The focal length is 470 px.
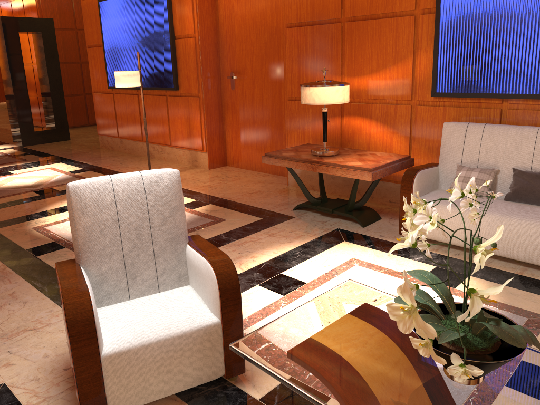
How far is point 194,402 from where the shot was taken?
2110 millimetres

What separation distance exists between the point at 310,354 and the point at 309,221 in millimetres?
2839

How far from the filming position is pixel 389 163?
159 inches

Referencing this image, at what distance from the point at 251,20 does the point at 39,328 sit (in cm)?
458

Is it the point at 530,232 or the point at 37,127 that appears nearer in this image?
the point at 530,232

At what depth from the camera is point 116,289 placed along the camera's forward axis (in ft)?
7.42

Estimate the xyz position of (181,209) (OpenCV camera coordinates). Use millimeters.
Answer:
(-458, 130, 2408)

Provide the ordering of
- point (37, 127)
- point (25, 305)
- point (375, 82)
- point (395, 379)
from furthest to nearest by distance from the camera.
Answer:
point (37, 127) > point (375, 82) > point (25, 305) > point (395, 379)

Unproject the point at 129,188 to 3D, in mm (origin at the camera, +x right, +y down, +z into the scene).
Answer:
(-682, 23, 2269)

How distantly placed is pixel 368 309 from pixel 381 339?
22cm

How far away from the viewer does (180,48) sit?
21.6 feet

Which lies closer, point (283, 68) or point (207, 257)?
point (207, 257)

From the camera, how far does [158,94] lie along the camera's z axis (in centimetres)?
723

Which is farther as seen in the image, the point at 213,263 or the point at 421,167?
the point at 421,167

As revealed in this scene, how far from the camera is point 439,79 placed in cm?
410

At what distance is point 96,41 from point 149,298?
708cm

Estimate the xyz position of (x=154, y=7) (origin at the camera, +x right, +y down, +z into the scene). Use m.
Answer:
(-1.67, -2.54, 6.73)

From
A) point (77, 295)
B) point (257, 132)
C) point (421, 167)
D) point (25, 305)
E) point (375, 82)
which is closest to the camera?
point (77, 295)

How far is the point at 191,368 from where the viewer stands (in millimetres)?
2080

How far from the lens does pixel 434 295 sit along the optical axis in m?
2.98

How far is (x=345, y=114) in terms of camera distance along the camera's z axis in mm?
4919

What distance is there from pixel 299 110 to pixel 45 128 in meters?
6.96

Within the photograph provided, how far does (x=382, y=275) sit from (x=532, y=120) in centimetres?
179
